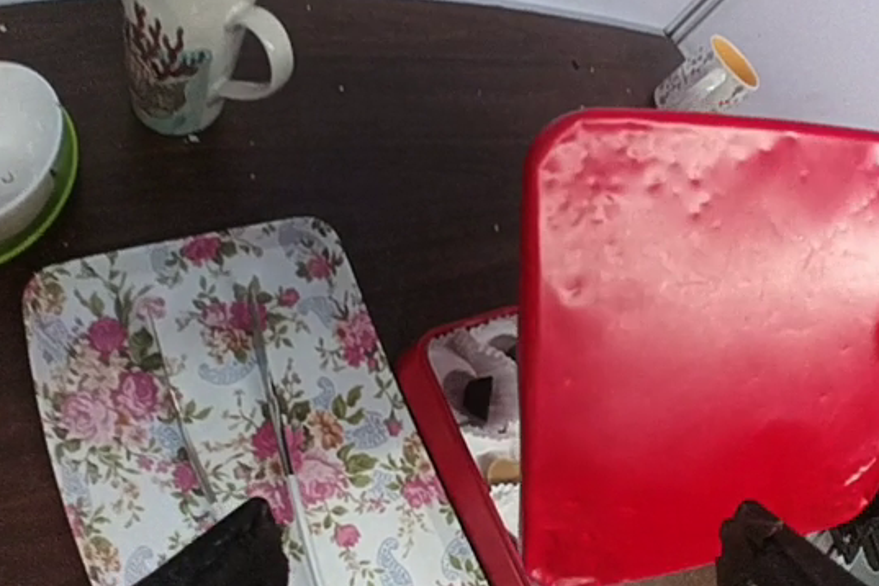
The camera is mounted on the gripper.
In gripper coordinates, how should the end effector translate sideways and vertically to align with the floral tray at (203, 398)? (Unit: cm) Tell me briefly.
The gripper should go 17.3 cm left and 10.7 cm down.
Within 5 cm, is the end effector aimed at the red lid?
No
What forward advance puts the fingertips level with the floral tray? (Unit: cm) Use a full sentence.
The axial distance from the jaws to the floral tray is 15.6 cm.
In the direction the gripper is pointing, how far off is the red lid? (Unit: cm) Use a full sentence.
The gripper's remaining advance to be level with the red lid is 8.4 cm.
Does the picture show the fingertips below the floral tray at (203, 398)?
Yes.
